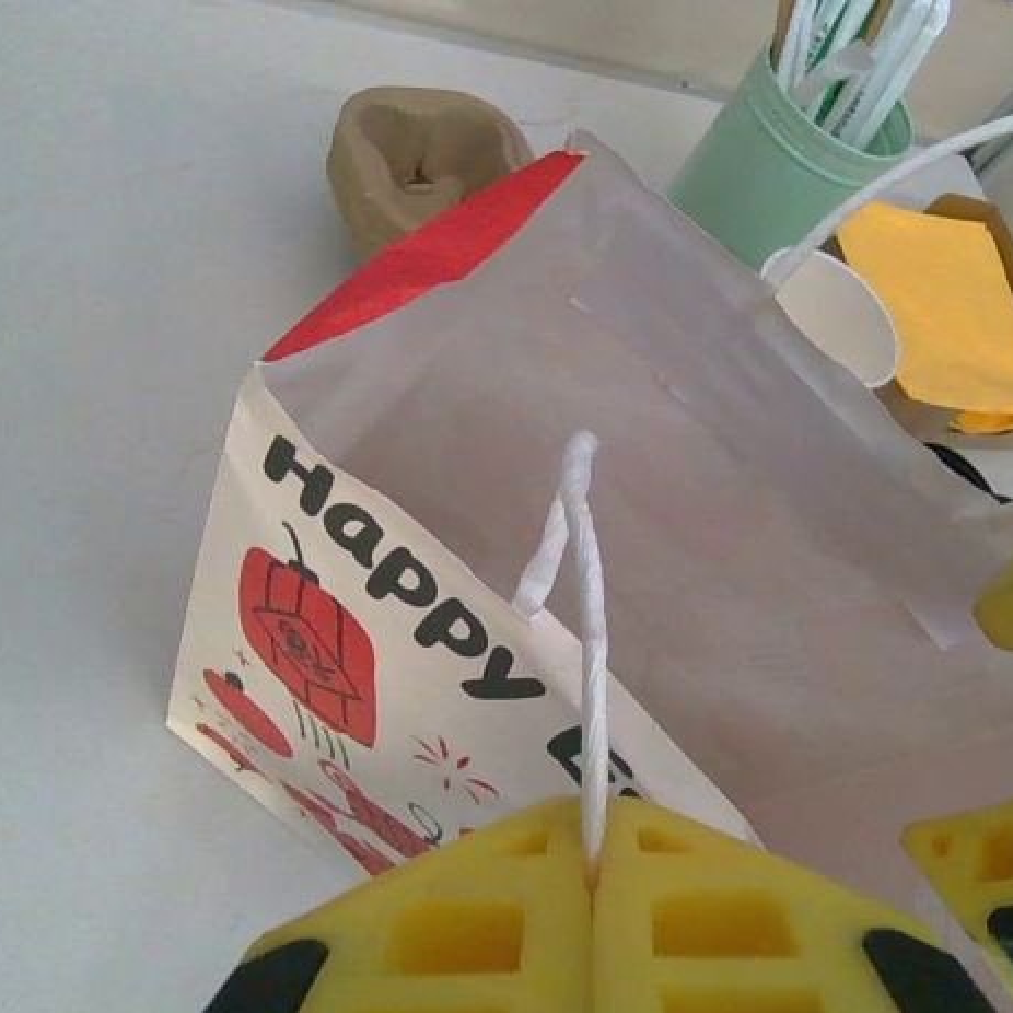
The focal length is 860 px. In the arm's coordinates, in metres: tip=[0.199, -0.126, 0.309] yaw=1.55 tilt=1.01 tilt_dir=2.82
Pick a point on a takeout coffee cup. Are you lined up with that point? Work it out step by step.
Takeout coffee cup: at (843, 318)
Spot straight below the gripper: (269, 948)
Gap right in the image ≈ 0.237 m
Gap up in the image ≈ 0.305 m
Image right, in the arm's axes = (cos(yaw), sin(yaw)) = (cos(1.55), sin(1.55)) = (0.021, 1.000)
Image up, in the arm's axes = (-sin(yaw), cos(yaw)) = (-1.000, 0.021)
Move = gap right · image right + gap up · image up = 0.237 · (0.021, 1.000) + 0.305 · (-1.000, 0.021) = (-0.300, 0.243) m
New position = tip + move = (0.199, -0.126) + (-0.300, 0.243) = (-0.101, 0.117) m
Distance to move = √((-0.300)² + 0.243²) = 0.386 m
Lined up (within 0.02 m)? 0.386 ≥ 0.02, so no
